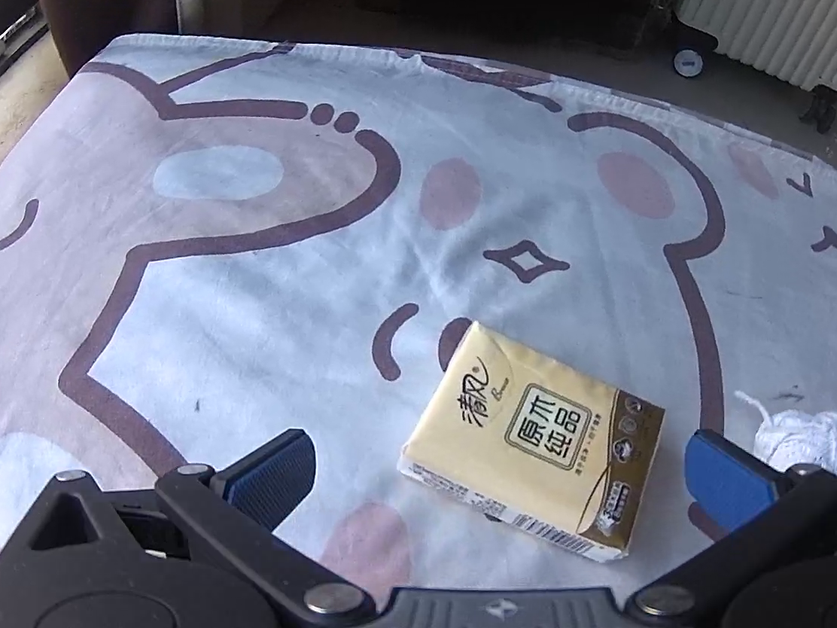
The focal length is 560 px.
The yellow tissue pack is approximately 3 inches in width.
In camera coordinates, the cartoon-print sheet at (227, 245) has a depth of 8 inches.
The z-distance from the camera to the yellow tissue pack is 7 inches.
